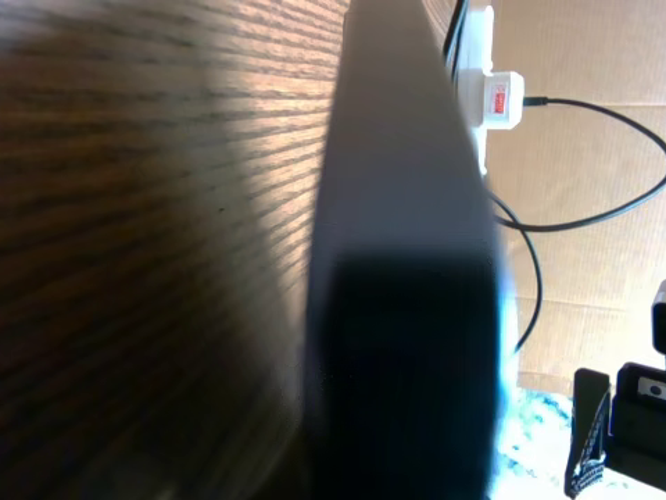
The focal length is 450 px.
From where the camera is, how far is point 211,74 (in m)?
0.086

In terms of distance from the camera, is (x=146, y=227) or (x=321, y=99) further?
(x=321, y=99)

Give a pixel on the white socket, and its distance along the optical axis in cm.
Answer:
(498, 100), 39.5 cm

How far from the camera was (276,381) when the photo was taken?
12.1cm

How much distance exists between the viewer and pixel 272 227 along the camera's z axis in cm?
11.2

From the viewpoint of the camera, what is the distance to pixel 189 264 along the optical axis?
0.276ft

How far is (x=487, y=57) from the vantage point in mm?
409

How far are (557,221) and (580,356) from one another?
29.1 cm

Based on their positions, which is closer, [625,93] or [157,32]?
[157,32]

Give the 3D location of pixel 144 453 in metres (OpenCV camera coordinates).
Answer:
(-0.032, 0.034, 0.078)

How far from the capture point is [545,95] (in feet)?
2.589

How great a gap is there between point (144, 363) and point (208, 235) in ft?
0.085

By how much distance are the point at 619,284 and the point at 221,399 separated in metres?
0.931

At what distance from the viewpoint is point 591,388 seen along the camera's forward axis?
268 mm

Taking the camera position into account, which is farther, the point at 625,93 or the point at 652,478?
the point at 625,93

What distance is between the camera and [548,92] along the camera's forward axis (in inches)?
30.97

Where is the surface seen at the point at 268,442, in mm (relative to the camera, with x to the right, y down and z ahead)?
(-17, 50, 119)
